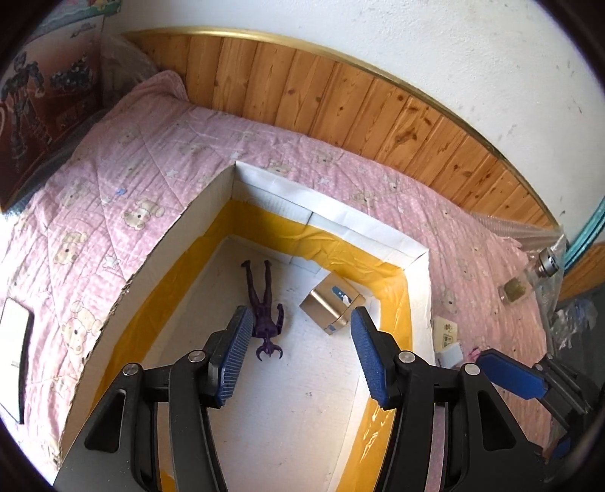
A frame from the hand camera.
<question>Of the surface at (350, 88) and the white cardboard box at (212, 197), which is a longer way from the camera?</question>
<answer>surface at (350, 88)</answer>
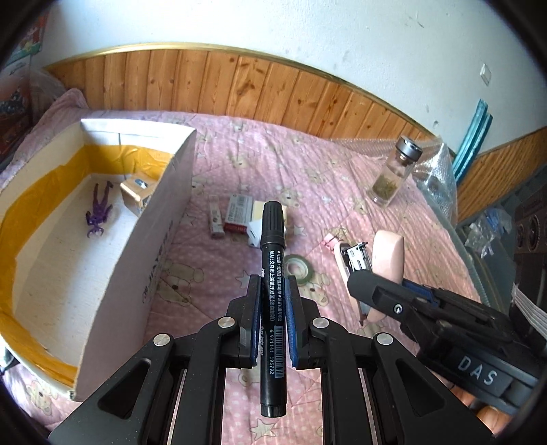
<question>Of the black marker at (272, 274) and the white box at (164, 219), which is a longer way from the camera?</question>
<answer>white box</answer>
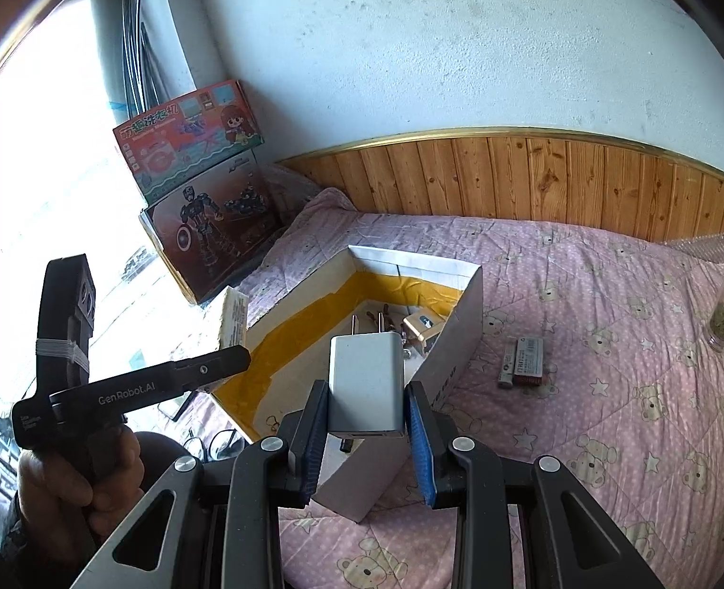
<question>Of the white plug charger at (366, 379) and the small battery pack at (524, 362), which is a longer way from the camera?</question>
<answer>small battery pack</answer>
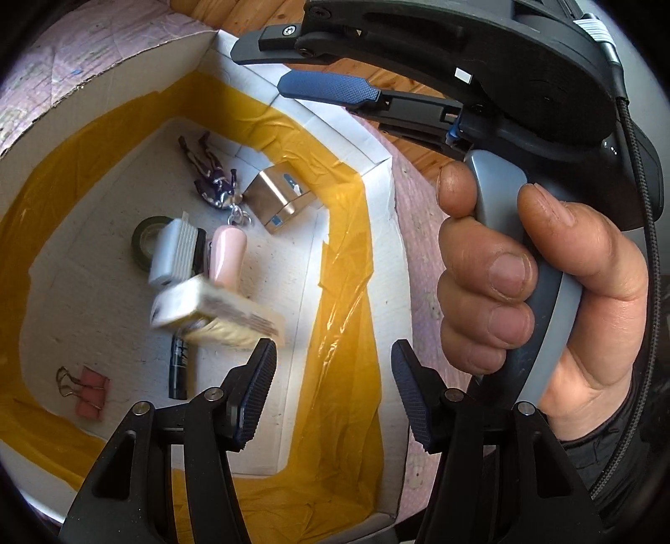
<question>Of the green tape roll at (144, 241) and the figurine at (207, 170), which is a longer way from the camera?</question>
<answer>figurine</answer>
